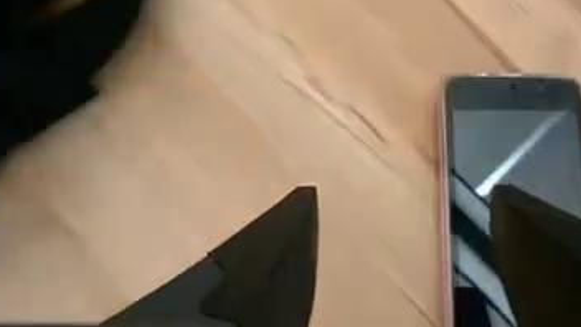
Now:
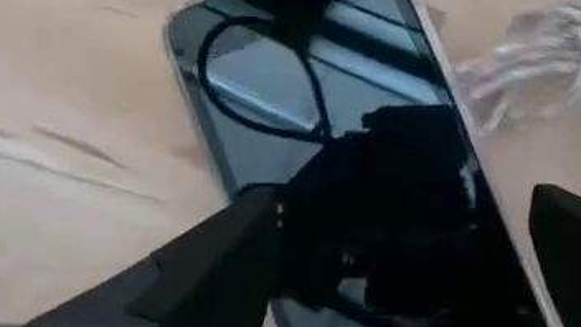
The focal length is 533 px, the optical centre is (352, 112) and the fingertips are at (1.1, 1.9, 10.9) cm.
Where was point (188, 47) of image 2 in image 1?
[451, 97]
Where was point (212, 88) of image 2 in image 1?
[456, 125]
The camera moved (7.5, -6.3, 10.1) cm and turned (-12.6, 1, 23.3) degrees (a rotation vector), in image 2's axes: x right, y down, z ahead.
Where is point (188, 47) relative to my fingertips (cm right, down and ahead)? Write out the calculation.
Same point in image 1: (451, 97)
Lens distortion: small
With the camera's turn undone = (451, 97) rotated by (12.6, -1, -23.3) degrees = (407, -58)
Parallax in x = 407 - 188 = 219 px
Pixels from centre = 407 - 352 = 55 px
Depth = (focal length · move right - pixels from centre · move ahead) / parallax = (533 · 7.5 - 55 · 10.1) / 219 = (3997.5 - 555.5) / 219 = 3442 / 219 = 15.7 cm
Right of the camera = (x - centre x) · depth / focal length = (188 - 352) · 15.7 / 533 = -4.8 cm
Down from the camera = (y - centre y) · depth / focal length = (47 - 112) · 15.7 / 533 = -1.9 cm
From the fingertips = (right, down, depth) - fingertips = (-4.8, -1.9, 15.7) - (1.1, 1.9, 10.9) = (-5.9, -3.8, 4.8) cm
If I closed now, would that point be between the fingertips? no
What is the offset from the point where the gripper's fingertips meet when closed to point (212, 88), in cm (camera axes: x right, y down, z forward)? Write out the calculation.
Same point in image 1: (456, 125)
Lens distortion: small
With the camera's turn undone = (456, 125) rotated by (12.6, -1, -23.3) degrees = (422, -32)
Parallax in x = 422 - 212 = 210 px
Pixels from centre = 422 - 352 = 70 px
Depth = (focal length · move right - pixels from centre · move ahead) / parallax = (533 · 7.5 - 70 · 10.1) / 210 = (3997.5 - 707) / 210 = 3290.5 / 210 = 15.7 cm
Right of the camera = (x - centre x) · depth / focal length = (212 - 352) · 15.7 / 533 = -4.1 cm
Down from the camera = (y - centre y) · depth / focal length = (88 - 112) · 15.7 / 533 = -0.7 cm
From the fingertips = (right, down, depth) - fingertips = (-4.1, -0.7, 15.7) - (1.1, 1.9, 10.9) = (-5.2, -2.6, 4.8) cm
If I closed now, would that point be between the fingertips? no
